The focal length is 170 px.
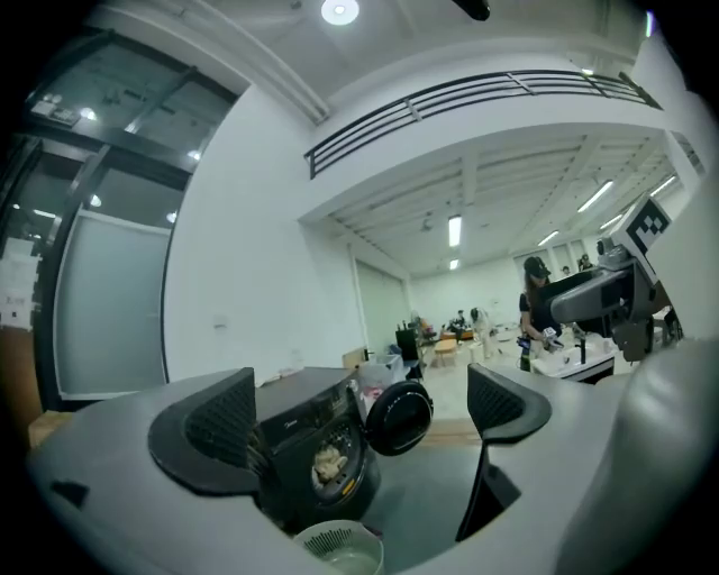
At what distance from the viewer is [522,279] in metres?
4.668

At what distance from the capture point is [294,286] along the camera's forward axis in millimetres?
1683

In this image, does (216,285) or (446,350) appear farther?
(446,350)

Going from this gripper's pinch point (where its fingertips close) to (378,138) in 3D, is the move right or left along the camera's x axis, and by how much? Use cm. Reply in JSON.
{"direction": "right", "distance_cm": 16.3}

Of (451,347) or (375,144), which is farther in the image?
(451,347)

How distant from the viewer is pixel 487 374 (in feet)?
0.268

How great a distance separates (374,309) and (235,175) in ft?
10.482

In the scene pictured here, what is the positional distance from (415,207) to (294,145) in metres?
2.098

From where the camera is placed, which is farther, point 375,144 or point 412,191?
point 412,191

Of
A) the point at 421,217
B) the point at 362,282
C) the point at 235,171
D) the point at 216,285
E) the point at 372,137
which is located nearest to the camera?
the point at 216,285

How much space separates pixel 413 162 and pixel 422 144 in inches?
7.87

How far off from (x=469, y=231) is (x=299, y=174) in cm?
352.8

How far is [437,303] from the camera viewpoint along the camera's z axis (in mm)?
5619

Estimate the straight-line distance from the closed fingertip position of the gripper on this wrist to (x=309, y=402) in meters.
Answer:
0.630

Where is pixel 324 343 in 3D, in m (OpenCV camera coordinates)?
(-0.454, 0.655, 1.867)

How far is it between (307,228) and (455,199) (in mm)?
2222

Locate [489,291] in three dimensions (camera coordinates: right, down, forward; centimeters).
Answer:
(427.7, 18.4, 505.5)

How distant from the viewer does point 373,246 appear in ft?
12.129

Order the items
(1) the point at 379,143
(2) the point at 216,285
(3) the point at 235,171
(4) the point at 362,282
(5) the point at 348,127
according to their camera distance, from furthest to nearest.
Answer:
(4) the point at 362,282 → (5) the point at 348,127 → (1) the point at 379,143 → (3) the point at 235,171 → (2) the point at 216,285

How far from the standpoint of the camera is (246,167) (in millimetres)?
1322

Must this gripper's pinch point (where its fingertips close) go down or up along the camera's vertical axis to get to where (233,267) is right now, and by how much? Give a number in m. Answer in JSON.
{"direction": "up", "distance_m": 0.197}

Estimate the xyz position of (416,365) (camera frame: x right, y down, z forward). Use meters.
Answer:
(1.003, 1.528, 3.018)

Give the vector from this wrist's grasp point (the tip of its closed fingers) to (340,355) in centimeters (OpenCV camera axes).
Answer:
(-29.9, 83.3, 195.9)

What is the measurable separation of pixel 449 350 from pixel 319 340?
10.281ft

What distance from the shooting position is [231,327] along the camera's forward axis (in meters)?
1.048

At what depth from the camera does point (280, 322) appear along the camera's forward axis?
1.440m

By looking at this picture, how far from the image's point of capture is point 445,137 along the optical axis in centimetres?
114.2
